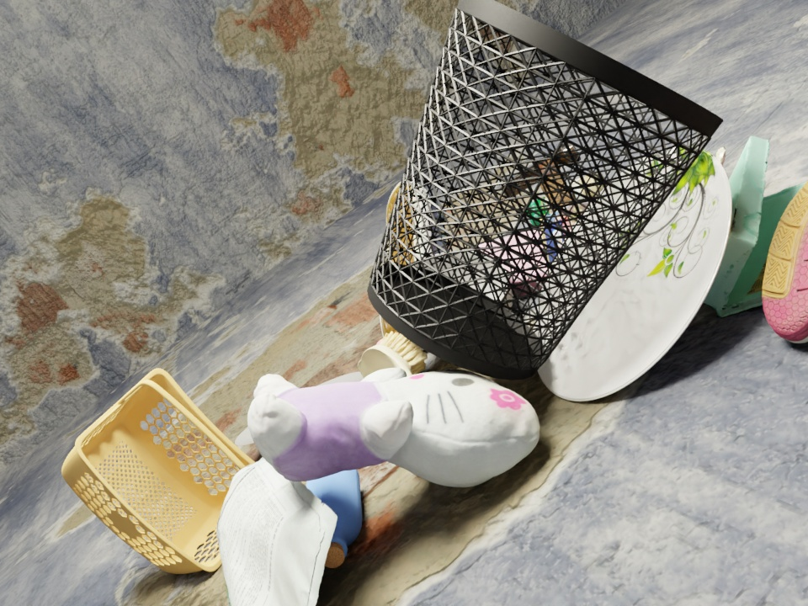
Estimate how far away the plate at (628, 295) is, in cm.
63.8
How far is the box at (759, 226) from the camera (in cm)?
62.6
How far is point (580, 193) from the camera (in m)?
1.010
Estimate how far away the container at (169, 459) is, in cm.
77.5
